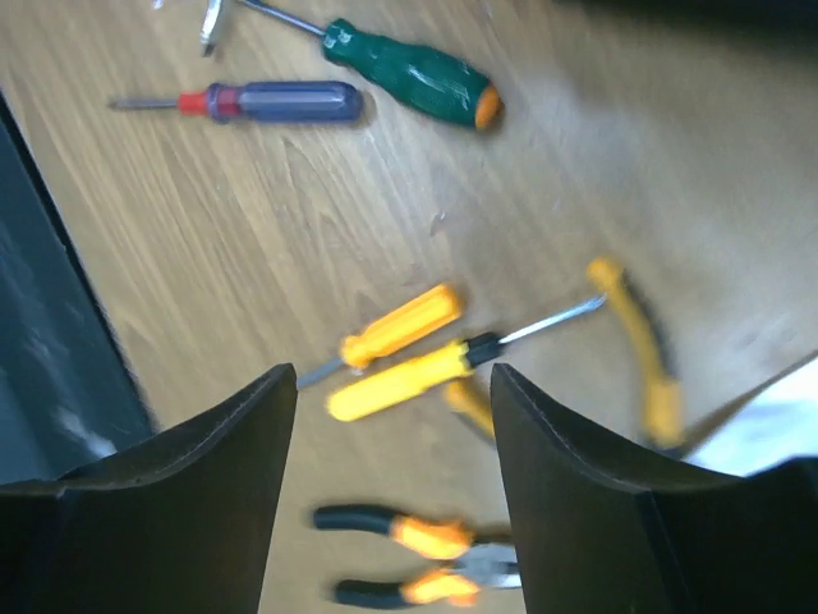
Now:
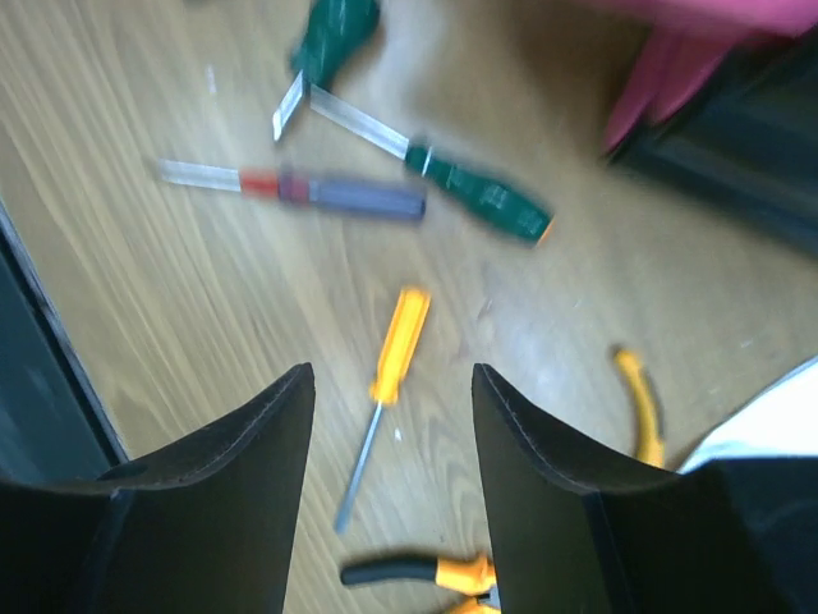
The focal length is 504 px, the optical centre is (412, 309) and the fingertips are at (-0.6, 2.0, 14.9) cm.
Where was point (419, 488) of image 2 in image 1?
[385, 436]
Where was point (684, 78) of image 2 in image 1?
out of view
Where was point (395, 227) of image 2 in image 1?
[333, 130]
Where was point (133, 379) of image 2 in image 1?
[135, 313]
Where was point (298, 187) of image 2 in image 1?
[226, 104]
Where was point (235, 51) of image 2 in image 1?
out of view
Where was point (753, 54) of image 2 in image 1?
out of view
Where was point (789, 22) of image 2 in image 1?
out of view
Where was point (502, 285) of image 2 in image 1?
[458, 190]
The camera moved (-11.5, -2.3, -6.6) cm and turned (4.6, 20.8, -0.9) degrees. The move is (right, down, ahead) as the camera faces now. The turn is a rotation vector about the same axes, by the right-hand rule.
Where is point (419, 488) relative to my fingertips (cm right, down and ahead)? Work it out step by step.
In image 1: (385, 436)
Lens distortion: small
Without the rotation = (385, 436) rotated by (-4.6, -20.8, 0.9) degrees = (183, 493)
Parallax in x = 183 - 419 = -236 px
Pixels from centre = 183 - 412 = -229 px
Depth = (focal length × move right - pixels from centre × move ahead) / parallax = (504 × (-11.5) - (-229) × (-6.6)) / (-236) = (-5796 - 1511.4) / (-236) = -7307.4 / (-236) = 31.0 cm
Right of the camera = (x - centre x) × depth / focal length = (419 - 412) × 31.0 / 504 = 0.4 cm
Down from the camera = (y - centre y) × depth / focal length = (488 - 309) × 31.0 / 504 = 11.0 cm
Offset = (right, down, depth) - fingertips = (0.4, 11.0, 31.0) - (-0.6, 2.0, 14.9) = (1.0, 9.0, 16.1) cm
Would the fingertips close on that exact spot? no
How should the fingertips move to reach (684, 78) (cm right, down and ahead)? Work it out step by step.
In image 1: out of view, so can't triangulate
Estimated depth ≈ 18.4 cm
Right of the camera ≈ 10.1 cm
Down from the camera ≈ -8.6 cm
Offset = (right, down, depth) - fingertips = (10.1, -8.6, 18.4) - (-0.6, 2.0, 14.9) = (10.7, -10.6, 3.5) cm
Would the fingertips close on that exact spot? no
